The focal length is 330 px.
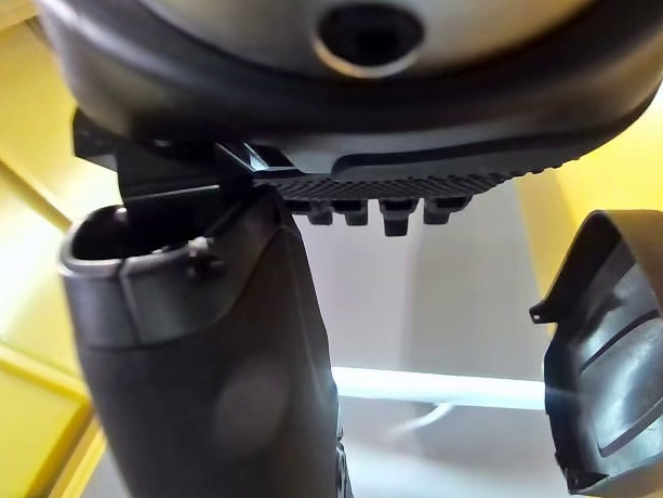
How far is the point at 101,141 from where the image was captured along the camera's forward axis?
67mm

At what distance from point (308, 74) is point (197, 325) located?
40mm

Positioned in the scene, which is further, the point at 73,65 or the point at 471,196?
the point at 471,196

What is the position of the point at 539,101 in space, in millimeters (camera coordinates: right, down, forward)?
(31, -22, 49)

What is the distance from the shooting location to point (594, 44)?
0.04 m

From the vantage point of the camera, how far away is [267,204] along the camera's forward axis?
0.07 meters

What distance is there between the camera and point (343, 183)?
78 millimetres

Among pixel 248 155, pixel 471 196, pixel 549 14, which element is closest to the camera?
pixel 549 14

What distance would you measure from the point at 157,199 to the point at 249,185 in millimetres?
18

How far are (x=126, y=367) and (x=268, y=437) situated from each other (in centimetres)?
2.9

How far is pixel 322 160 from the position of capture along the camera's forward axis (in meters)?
0.06

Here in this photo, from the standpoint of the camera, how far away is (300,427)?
0.219 ft

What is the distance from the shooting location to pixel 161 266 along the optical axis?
0.147 ft

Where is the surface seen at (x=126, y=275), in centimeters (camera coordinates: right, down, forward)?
(-2.7, 0.4, 4.4)

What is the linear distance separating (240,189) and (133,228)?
0.066ft

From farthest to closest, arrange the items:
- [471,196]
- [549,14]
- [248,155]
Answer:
[471,196] → [248,155] → [549,14]

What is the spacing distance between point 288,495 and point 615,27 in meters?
0.10

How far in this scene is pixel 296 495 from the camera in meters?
0.07

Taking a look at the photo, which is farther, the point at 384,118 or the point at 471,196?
the point at 471,196

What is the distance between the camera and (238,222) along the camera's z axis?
55 millimetres

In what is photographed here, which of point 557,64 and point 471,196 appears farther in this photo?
point 471,196

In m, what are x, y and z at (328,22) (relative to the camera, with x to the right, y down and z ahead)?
(0.000, -0.029, 0.042)
